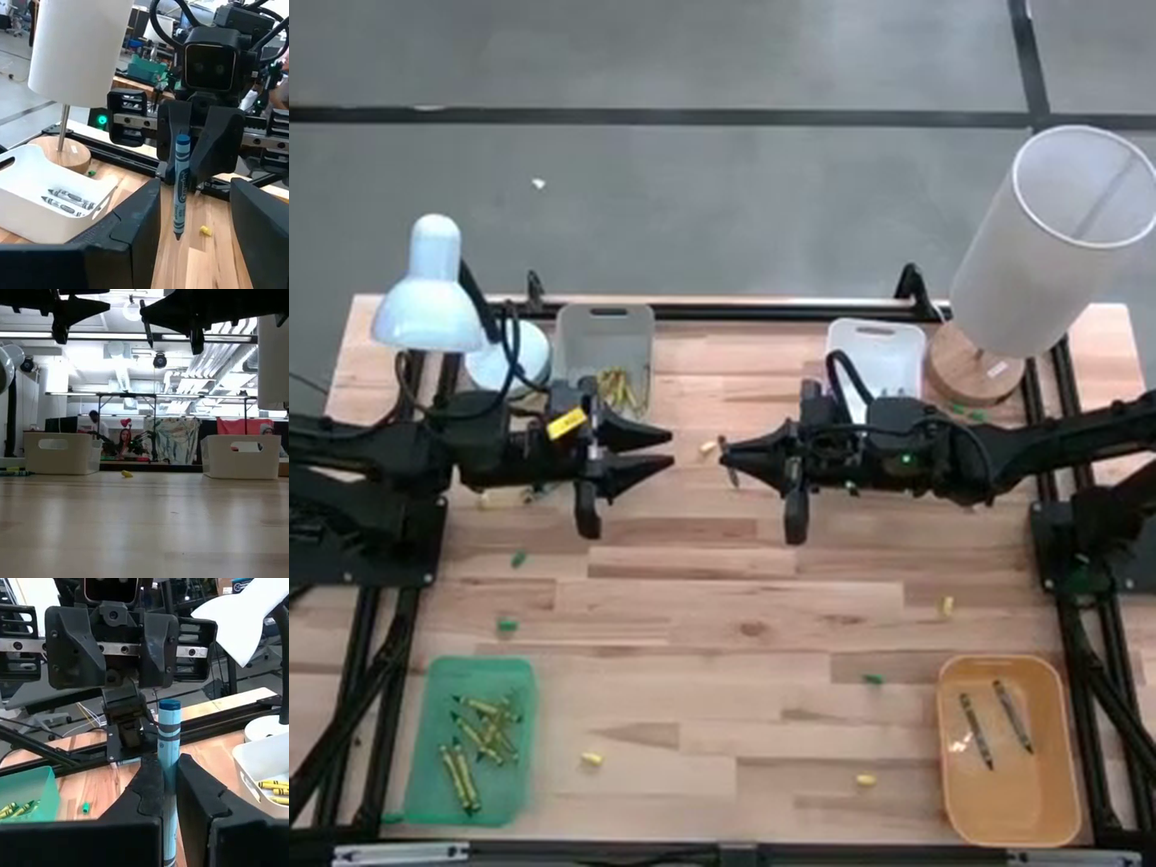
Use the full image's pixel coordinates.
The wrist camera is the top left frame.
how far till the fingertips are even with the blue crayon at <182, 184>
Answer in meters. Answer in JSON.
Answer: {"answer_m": 0.054}
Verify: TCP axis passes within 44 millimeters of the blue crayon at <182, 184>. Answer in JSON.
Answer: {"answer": true}
